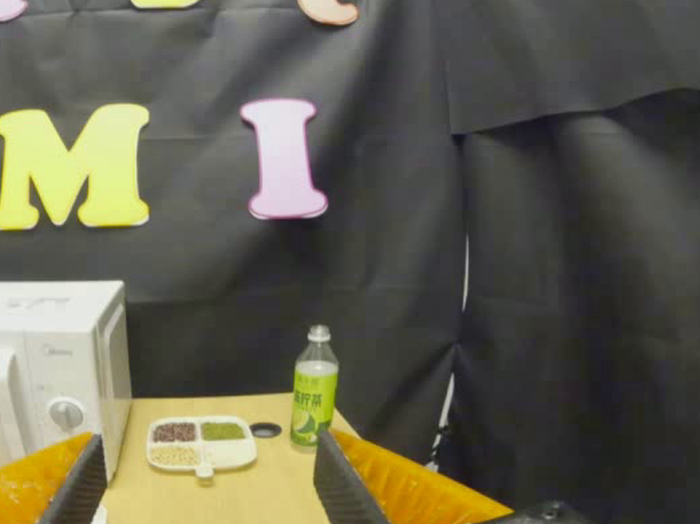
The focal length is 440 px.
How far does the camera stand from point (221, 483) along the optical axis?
476 mm

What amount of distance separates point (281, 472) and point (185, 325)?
43.1 cm

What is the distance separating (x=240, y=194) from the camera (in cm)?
84.3

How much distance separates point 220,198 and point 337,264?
0.973 ft

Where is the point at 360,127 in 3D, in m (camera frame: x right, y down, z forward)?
(0.041, -0.339, 0.928)

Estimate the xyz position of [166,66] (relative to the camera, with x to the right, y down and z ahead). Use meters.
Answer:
(-0.362, -0.497, 0.781)

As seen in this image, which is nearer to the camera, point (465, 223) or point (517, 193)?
point (517, 193)

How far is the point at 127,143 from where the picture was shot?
0.753m

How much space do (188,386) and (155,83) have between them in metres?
0.756

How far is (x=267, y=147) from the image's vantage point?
33.77 inches

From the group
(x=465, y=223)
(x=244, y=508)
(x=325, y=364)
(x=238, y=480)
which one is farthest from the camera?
(x=465, y=223)

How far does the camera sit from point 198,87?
804 millimetres

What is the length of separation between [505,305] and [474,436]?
13.88 inches

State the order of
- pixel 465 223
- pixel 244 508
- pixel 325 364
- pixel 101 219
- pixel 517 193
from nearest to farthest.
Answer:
1. pixel 244 508
2. pixel 325 364
3. pixel 101 219
4. pixel 517 193
5. pixel 465 223

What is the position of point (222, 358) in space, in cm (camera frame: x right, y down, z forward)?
(-26.1, 23.5, 85.2)

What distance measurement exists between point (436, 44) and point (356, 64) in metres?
0.264

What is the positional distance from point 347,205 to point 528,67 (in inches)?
21.82

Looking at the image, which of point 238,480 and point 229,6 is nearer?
point 238,480

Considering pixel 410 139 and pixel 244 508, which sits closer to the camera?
pixel 244 508

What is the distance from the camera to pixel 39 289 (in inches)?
21.66

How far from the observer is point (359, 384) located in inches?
37.92

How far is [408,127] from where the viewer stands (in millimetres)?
954

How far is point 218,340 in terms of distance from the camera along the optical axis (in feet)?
2.775
